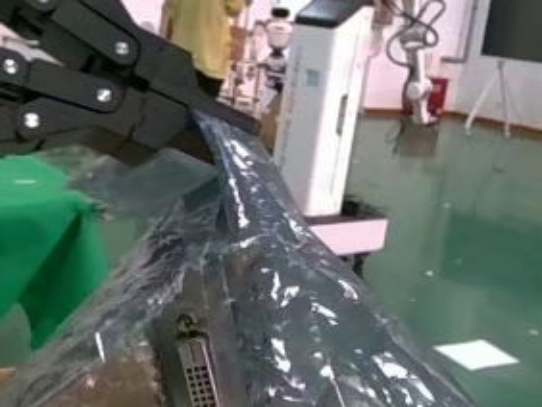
I want to know how far the surface at [456, 158] is from the camera.
Answer: 6.21 m.
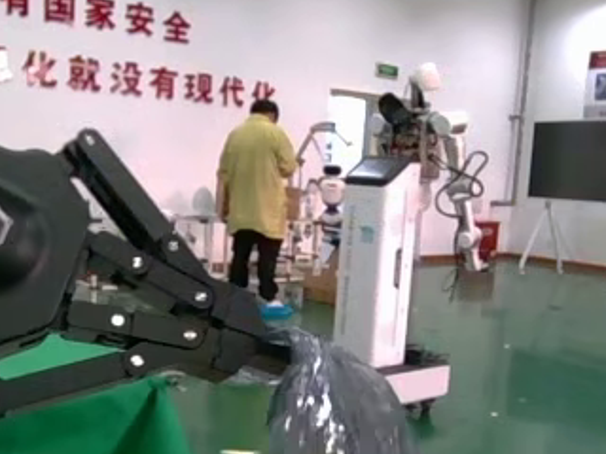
I want to know how far the surface at [239, 44] is from the camera.
Answer: 7.11 m.
